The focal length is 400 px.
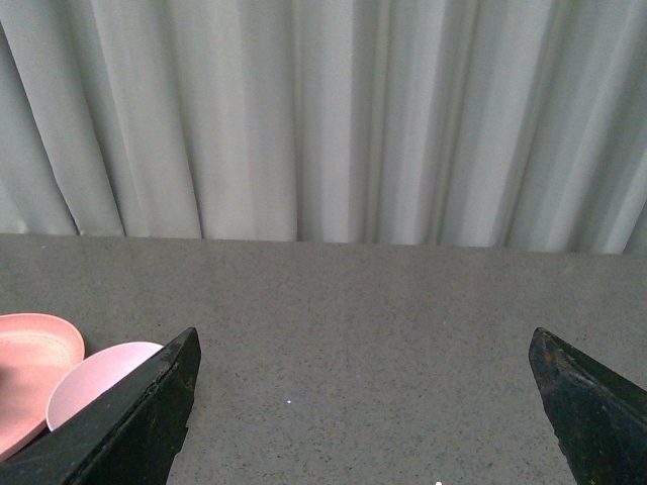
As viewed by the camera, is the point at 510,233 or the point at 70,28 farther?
the point at 510,233

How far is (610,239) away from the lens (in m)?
0.698

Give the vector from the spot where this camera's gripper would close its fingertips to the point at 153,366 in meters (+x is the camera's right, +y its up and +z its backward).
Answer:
(-0.043, -0.002, 0.019)

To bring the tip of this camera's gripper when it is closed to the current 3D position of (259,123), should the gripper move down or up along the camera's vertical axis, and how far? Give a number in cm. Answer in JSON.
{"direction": "up", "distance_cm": 21.1}

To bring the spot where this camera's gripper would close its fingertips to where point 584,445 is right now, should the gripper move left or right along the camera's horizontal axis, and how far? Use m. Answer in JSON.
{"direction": "right", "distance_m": 0.045}

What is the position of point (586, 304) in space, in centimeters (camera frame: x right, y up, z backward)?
(37.7, -8.2, -57.3)

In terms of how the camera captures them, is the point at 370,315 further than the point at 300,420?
Yes

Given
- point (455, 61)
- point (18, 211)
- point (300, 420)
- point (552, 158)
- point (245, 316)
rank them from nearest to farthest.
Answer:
1. point (300, 420)
2. point (245, 316)
3. point (455, 61)
4. point (552, 158)
5. point (18, 211)

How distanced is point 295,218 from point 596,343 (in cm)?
48.4

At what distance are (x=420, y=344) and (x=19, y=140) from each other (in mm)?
684

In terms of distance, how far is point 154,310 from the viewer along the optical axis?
55.9 centimetres

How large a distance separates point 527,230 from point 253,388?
57.0 cm

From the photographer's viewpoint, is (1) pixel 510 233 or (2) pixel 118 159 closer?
(2) pixel 118 159

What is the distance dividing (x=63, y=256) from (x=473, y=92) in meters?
0.728

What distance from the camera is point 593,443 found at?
0.079m

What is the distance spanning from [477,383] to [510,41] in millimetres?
467

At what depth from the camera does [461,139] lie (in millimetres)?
670

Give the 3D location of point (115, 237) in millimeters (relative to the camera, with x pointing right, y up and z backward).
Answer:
(-381, 17, -732)

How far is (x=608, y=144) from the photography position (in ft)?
2.087

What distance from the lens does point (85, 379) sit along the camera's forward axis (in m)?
0.414

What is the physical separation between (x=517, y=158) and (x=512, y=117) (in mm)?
71

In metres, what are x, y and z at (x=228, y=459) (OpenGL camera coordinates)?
(-0.089, -0.198, -0.374)

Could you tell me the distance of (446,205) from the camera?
0.730 meters

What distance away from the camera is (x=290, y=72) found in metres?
0.598

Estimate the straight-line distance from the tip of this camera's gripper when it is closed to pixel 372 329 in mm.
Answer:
436

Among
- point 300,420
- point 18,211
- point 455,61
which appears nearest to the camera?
point 300,420

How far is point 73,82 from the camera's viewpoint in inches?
23.42
